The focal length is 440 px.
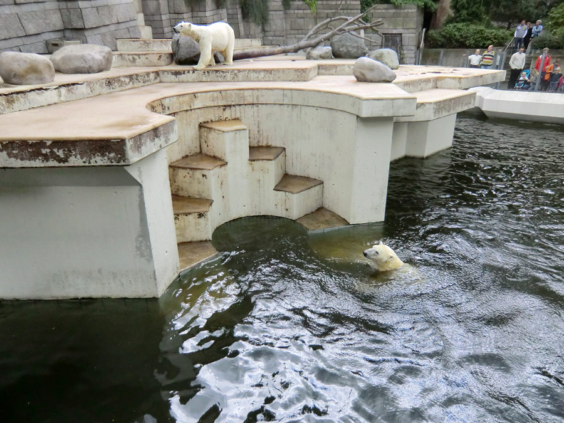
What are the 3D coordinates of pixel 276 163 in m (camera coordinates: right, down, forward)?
(-0.09, -0.75, 6.99)

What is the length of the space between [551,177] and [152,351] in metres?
8.06

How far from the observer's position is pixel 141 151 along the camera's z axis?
159 inches

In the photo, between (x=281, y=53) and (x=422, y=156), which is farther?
(x=281, y=53)

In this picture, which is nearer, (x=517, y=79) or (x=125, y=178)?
(x=125, y=178)

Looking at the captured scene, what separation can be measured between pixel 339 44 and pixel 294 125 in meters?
4.78

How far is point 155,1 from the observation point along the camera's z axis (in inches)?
543

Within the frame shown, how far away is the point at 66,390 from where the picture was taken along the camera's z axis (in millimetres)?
3725

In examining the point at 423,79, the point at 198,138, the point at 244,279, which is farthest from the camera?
the point at 423,79

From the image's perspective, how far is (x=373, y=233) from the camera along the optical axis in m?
6.57

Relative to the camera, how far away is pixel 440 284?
16.9 feet

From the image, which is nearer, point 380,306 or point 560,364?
point 560,364

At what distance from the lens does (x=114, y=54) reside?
9.19 meters

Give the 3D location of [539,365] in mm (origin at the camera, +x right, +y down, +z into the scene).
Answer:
(2309, 1381, 3955)

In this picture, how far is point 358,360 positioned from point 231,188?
3.55 meters

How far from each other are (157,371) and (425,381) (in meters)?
2.35

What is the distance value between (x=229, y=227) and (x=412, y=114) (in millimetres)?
3136

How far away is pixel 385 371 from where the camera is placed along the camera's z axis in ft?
12.9

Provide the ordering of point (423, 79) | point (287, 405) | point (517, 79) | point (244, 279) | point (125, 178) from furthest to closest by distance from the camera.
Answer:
point (517, 79)
point (423, 79)
point (244, 279)
point (125, 178)
point (287, 405)

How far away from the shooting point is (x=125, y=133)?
155 inches

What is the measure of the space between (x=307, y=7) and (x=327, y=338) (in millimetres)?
19331

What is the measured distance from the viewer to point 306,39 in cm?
1297

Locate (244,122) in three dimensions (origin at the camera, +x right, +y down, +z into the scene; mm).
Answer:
(-627, -1471, 7301)
